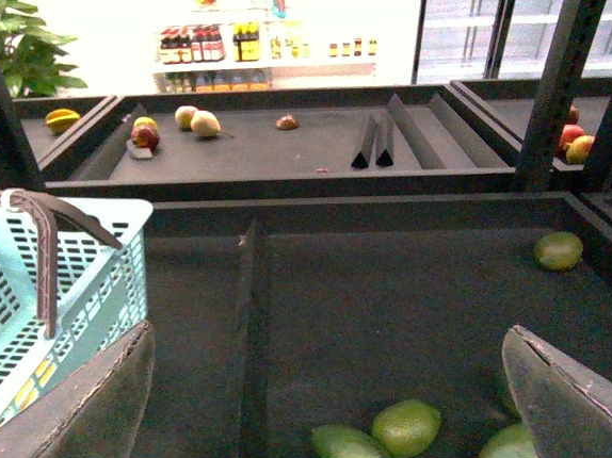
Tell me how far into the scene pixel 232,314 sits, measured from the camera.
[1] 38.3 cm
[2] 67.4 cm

2

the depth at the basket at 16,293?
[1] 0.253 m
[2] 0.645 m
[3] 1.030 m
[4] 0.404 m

2

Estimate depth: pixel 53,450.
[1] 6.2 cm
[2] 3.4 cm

1

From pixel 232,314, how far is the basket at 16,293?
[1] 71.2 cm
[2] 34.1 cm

2

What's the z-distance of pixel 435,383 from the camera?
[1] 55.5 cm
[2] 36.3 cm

1

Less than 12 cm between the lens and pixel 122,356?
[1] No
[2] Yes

2

